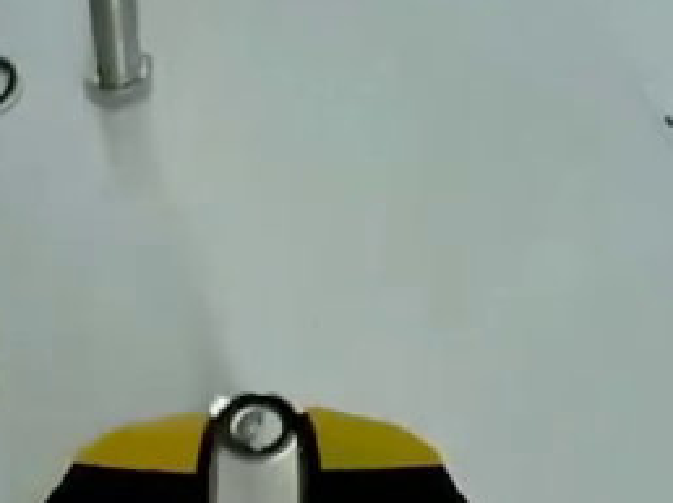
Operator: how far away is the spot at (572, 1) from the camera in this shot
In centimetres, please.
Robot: Looks like 35.8 centimetres.
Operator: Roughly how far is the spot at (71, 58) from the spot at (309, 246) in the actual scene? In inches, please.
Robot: About 5.8 inches.
